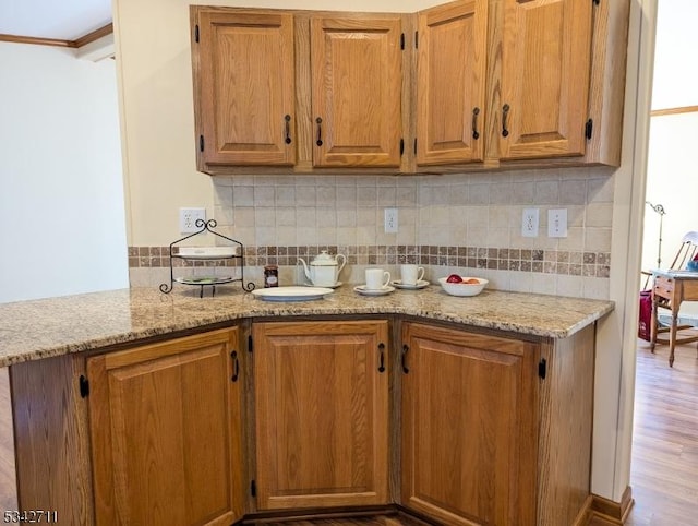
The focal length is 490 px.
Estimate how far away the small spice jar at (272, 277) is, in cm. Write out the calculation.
Endpoints: (270, 264), (271, 287)
Real size ≈ 10.4 cm
Size in pixels = √((271 − 270)² + (287 − 264)²) = 23 px
Distance from the camera = focal length × real size ÷ size in pixels = 490 × 10.4 ÷ 23 = 221.6 cm
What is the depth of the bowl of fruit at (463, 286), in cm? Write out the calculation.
Endpoints: (438, 282), (487, 284)
Real size ≈ 20.2 cm
Size in pixels = √((487 − 438)² + (284 − 282)²) = 49 px
Distance from the camera = focal length × real size ÷ size in pixels = 490 × 20.2 ÷ 49 = 202.0 cm
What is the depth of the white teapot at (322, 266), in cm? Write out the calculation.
Endpoints: (298, 260), (346, 260)
Real size ≈ 22.0 cm
Size in pixels = 346 − 298 = 48 px
Distance from the camera = focal length × real size ÷ size in pixels = 490 × 22.0 ÷ 48 = 224.6 cm
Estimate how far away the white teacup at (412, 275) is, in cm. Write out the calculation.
Endpoints: (400, 274), (424, 274)
Real size ≈ 10.9 cm
Size in pixels = 424 − 400 = 24 px
Distance from the camera = focal length × real size ÷ size in pixels = 490 × 10.9 ÷ 24 = 222.5 cm
